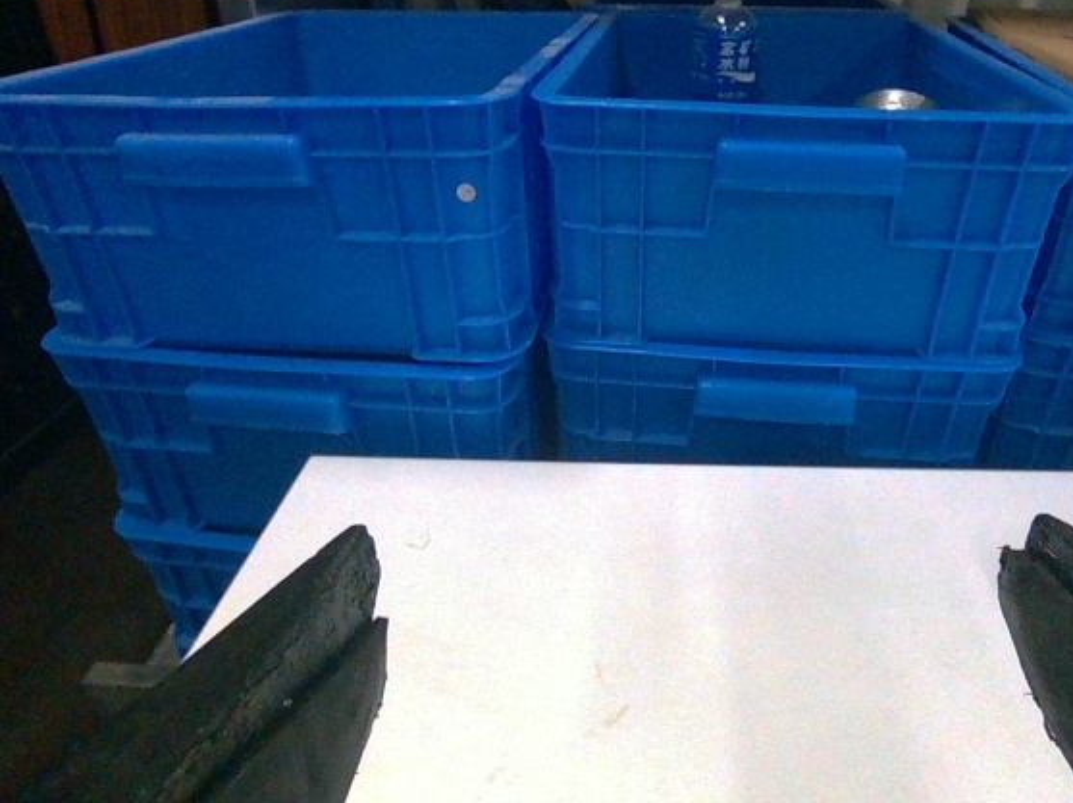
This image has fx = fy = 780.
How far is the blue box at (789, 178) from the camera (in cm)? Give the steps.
True span ≈ 29.0 cm
Opposite edges: (554, 169), (1056, 190)
Span in pixels = √((1056 - 554)² + (190 - 169)²) = 502 px
Distance = focal length × true span / span in pixels = 780 × 29.0 / 502 = 45.1 cm
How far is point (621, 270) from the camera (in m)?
0.488
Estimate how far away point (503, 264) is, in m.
0.461
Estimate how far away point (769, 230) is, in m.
0.463
